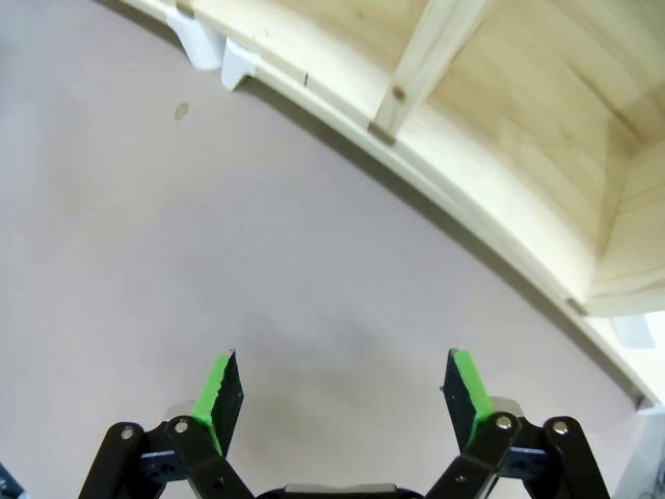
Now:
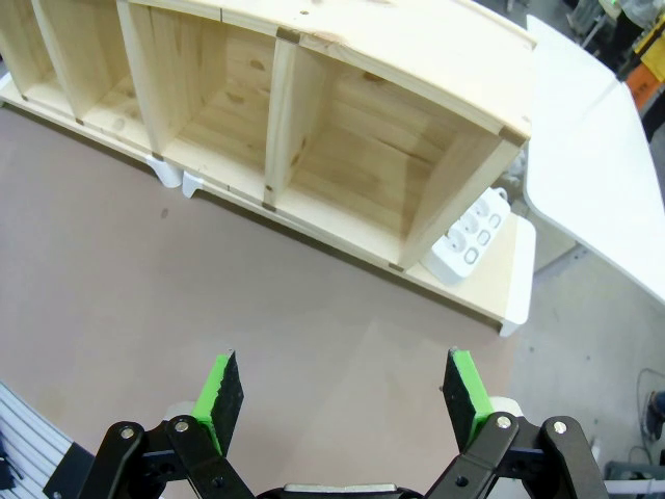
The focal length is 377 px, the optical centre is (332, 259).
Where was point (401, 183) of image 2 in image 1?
[601, 155]
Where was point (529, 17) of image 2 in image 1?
out of view
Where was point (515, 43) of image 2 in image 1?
out of view
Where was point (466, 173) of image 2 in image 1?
out of view
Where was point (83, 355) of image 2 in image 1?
[15, 335]
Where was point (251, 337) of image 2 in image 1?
[295, 371]
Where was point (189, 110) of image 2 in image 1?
out of view
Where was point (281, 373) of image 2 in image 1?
[333, 442]
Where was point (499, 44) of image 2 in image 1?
out of view
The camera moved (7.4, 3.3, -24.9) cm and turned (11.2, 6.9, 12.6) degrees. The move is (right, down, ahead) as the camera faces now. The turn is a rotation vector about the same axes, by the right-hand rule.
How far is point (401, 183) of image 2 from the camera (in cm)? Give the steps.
Same point in image 1: (601, 155)
Lens distortion: too large to triangulate
Depth by eye ≈ 54.4 cm
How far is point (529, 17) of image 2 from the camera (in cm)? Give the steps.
Same point in image 1: out of view, so can't triangulate
Depth by eye ≈ 119.9 cm
